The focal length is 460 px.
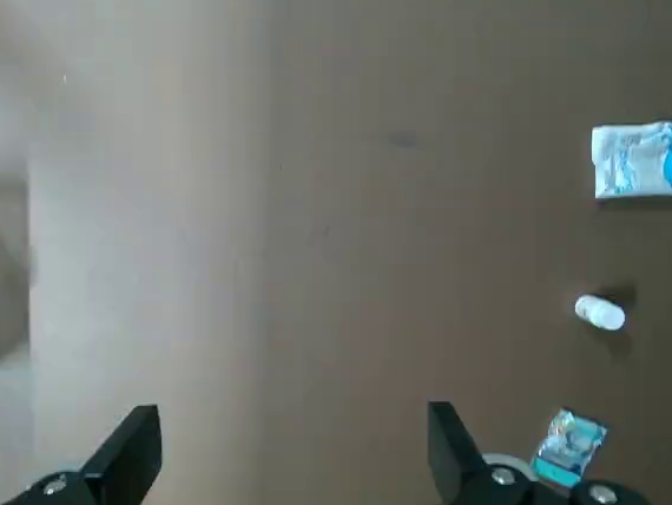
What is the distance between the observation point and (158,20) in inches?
22.23

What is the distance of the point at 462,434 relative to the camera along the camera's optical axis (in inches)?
4.64

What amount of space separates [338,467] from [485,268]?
13.50 inches

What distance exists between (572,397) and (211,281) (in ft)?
1.700

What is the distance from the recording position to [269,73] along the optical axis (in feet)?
1.887

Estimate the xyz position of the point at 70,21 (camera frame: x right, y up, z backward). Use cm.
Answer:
(-33.8, 29.3, -56.3)

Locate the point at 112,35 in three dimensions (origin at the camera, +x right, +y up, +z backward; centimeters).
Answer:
(-28.4, 27.6, -56.6)

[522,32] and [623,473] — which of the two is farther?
[623,473]

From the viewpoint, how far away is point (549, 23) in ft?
1.886

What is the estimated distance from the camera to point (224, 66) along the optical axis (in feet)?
1.878

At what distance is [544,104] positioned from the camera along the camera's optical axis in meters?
0.587

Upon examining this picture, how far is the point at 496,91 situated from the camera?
0.584m

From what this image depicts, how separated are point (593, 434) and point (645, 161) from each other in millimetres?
374

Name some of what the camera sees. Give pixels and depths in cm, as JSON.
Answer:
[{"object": "teal-and-white plastic packet", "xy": [570, 446], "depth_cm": 64.0}]

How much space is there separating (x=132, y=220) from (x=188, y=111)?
16.0 centimetres

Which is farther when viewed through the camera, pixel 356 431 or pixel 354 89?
pixel 356 431

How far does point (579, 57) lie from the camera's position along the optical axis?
58.1 cm

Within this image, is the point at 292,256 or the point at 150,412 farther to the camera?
the point at 292,256
